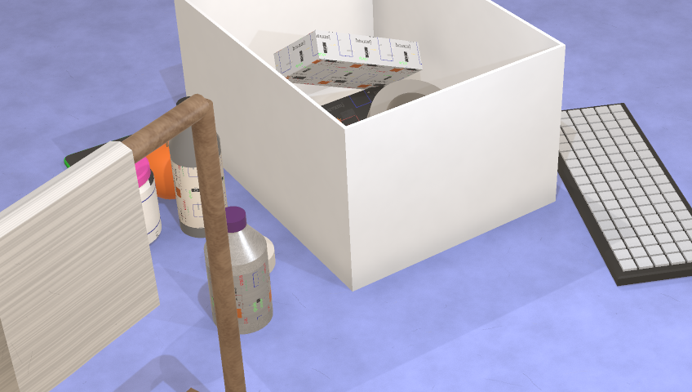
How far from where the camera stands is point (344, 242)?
1.472 metres

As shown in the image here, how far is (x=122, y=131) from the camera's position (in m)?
1.798

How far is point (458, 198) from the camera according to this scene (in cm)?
152.4

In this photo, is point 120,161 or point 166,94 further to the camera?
point 166,94

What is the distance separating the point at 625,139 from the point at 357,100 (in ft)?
1.161

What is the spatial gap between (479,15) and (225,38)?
1.035ft

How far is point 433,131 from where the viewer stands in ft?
4.750

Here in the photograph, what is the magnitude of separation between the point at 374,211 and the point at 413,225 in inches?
2.61

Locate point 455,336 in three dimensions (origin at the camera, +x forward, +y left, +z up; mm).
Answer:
(1431, -120, -153)

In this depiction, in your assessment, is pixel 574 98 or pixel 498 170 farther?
pixel 574 98

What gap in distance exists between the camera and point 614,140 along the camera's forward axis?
1.705 meters

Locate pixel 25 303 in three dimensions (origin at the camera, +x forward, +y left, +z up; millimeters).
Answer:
(983, 240, -80)

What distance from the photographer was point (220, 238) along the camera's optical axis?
1169mm

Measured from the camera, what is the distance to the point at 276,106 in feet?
4.931

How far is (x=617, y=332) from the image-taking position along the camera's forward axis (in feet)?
4.678

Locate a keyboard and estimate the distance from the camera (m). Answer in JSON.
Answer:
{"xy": [625, 195], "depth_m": 1.602}

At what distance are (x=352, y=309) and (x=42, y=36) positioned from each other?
0.824 m
